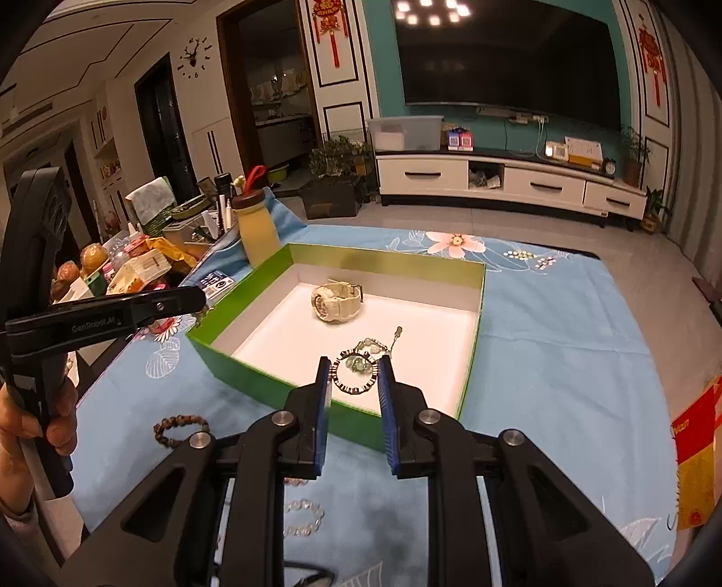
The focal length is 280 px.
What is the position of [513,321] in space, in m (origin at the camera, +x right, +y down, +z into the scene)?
(0.196, 0.035, 0.309)

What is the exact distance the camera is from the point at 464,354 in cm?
28.1

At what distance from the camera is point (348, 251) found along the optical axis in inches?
14.18

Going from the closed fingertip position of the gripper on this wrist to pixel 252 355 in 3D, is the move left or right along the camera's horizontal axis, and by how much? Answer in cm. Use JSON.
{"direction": "left", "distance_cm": 13.1}

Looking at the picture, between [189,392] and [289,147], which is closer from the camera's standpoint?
[189,392]

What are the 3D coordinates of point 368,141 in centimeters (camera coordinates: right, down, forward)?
(8.8, -116.5, 189.7)

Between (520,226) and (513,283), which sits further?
(520,226)

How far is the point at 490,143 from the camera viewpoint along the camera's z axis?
1.633 m

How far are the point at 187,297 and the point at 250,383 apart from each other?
10.9cm

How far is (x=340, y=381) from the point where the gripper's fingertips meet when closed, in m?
0.162

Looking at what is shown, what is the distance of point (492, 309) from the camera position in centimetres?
33.3

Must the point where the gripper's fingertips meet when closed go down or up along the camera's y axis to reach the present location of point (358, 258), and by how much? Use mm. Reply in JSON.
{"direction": "up", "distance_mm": 82}

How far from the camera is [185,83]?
6.236ft

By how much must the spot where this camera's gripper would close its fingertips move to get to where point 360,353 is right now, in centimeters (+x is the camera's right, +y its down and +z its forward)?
(0.3, 3.0, 17.6)

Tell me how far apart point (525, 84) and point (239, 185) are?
196.7cm

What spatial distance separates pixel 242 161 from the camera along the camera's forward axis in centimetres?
237.1

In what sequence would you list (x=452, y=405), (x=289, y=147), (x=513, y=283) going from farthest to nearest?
(x=289, y=147) > (x=513, y=283) > (x=452, y=405)

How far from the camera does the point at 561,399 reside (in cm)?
21.0

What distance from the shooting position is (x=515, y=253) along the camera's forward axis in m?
0.431

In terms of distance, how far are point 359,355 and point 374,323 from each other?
54 mm

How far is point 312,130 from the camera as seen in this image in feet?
11.293

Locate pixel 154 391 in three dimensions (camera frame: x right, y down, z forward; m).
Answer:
(-0.274, 0.132, 0.285)

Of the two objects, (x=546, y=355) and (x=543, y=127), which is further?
(x=543, y=127)

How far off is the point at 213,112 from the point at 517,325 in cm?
305.2

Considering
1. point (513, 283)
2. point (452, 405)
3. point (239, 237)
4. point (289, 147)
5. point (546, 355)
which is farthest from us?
point (289, 147)

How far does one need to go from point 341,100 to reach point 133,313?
221.0 centimetres

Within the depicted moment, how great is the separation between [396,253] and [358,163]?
180.3 centimetres
